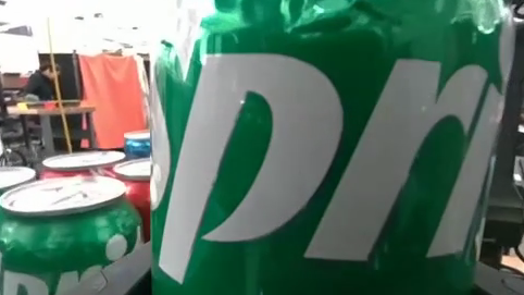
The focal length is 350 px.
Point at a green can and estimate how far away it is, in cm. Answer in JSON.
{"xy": [66, 232], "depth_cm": 14.0}
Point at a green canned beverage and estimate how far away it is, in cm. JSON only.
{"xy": [331, 82], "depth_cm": 5.4}
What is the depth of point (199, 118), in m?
0.059
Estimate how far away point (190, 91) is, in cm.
6.0
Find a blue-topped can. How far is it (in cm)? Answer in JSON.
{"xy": [137, 138], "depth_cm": 27.6}
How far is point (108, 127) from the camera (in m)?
4.789
